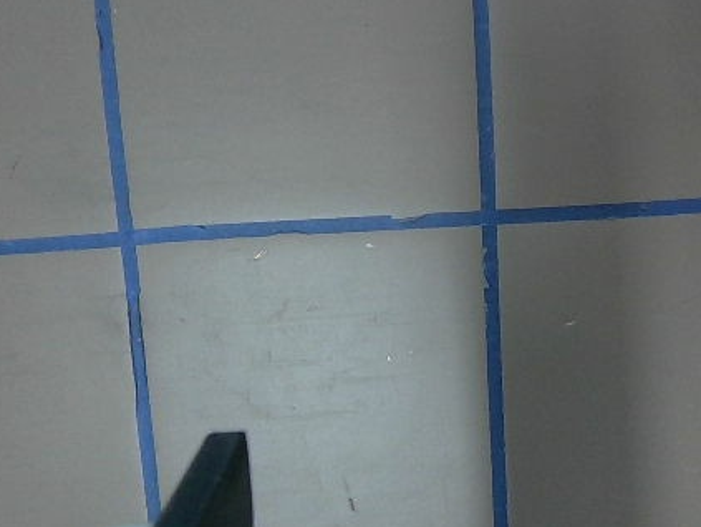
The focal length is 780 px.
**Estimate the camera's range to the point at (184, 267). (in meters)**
about 0.528 m

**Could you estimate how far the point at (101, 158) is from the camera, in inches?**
about 20.6 in

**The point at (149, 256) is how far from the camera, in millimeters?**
about 529 mm

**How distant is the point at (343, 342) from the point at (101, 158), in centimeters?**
about 19.9 cm

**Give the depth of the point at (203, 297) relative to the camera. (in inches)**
about 20.8 in

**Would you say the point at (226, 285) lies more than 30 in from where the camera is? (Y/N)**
N

